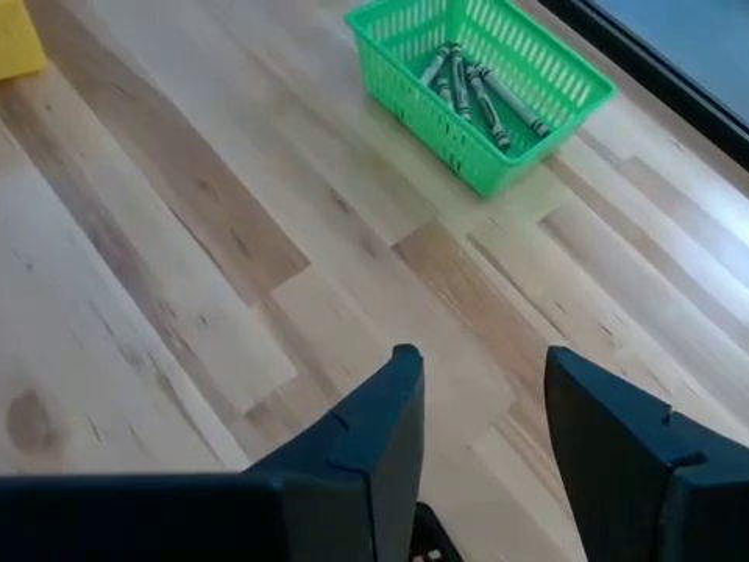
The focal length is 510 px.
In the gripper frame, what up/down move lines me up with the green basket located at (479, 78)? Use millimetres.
up: 64 mm

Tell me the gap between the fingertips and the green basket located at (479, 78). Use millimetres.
326 mm

